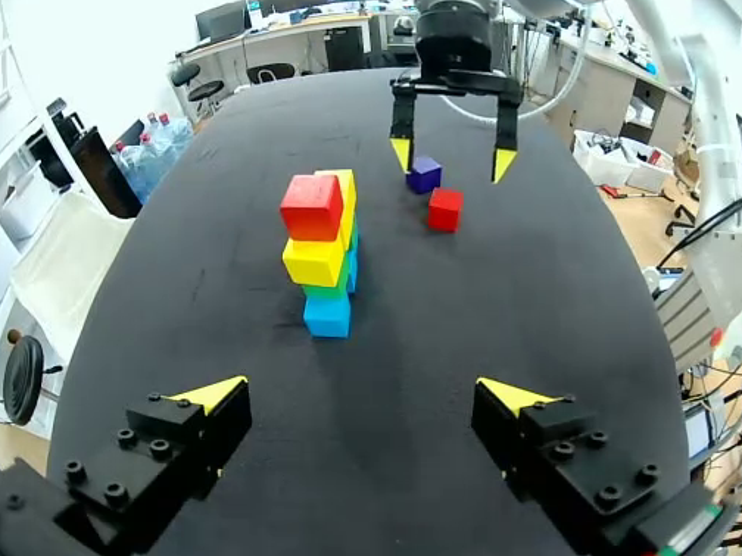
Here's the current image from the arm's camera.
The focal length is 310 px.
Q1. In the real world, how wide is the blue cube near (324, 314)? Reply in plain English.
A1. The blue cube near (324, 314) is roughly 3 centimeters across.

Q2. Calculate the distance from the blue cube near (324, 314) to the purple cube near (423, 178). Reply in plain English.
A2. Taking depth into account, the blue cube near (324, 314) and the purple cube near (423, 178) are 19 centimeters apart.

